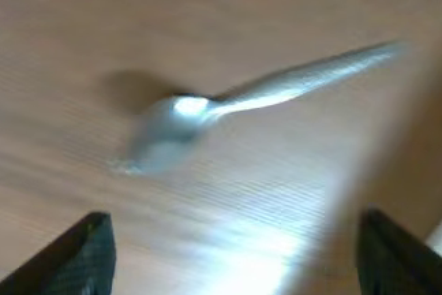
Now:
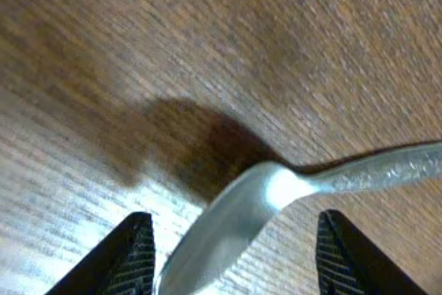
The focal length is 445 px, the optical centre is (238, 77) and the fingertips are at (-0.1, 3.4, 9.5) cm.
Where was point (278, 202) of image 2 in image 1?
[201, 120]
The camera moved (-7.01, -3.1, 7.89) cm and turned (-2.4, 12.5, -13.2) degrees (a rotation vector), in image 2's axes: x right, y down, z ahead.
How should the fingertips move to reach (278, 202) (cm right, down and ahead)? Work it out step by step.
Match in image 1: (201, 120)
Lens distortion: small
Without the rotation = (201, 120) rotated by (2.4, -12.5, 13.2) degrees = (94, 81)
Parallax in x = 94 - 278 = -184 px
Pixels from centre = 94 - 238 = -144 px
Depth = (focal length * move right - pixels from centre * move ahead) / parallax = (445 * (-7.01) - (-144) * 7.89) / (-184) = (-3119.45 - (-1136.16)) / (-184) = -1983.29 / (-184) = 10.8 cm
Right of the camera = (x - centre x) * depth / focal length = (278 - 238) * 10.8 / 445 = 1.0 cm
Down from the camera = (y - centre y) * depth / focal length = (202 - 77) * 10.8 / 445 = 3.0 cm
From the fingertips = (right, down, depth) - fingertips = (1.0, 3.0, 10.8) - (-0.1, 3.4, 9.5) = (1.1, -0.4, 1.3) cm
If I closed now, would that point be between the fingertips? maybe
